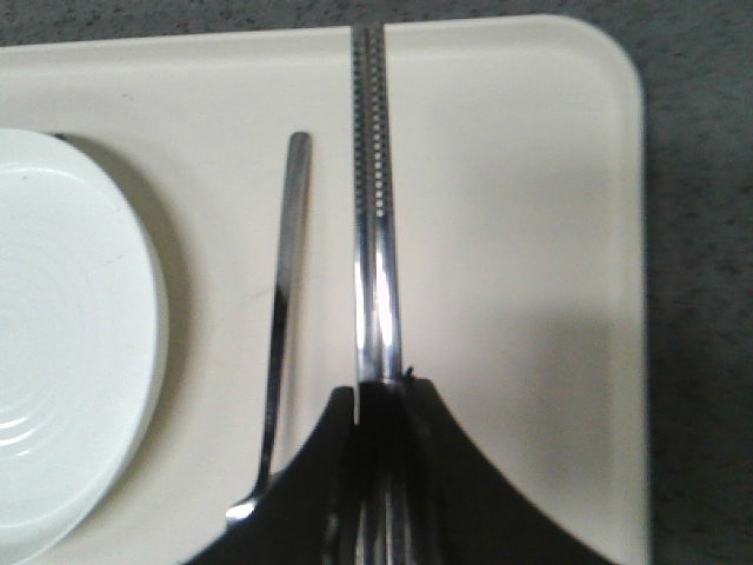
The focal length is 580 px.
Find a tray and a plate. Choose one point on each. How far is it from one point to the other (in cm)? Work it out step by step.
Tray: at (515, 112), depth ≈ 21.7 cm
Plate: at (82, 305), depth ≈ 25.0 cm
Gap in the image plane ≈ 19.2 cm
Depth gap = 25.0 − 21.7 = 3.3 cm
Distance = √(gap in the image plane² + depth gap²) = √(19.2² + 3.3²) = 19.5 cm
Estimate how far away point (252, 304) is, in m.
0.231
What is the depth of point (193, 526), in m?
0.222
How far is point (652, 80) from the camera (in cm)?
20.8
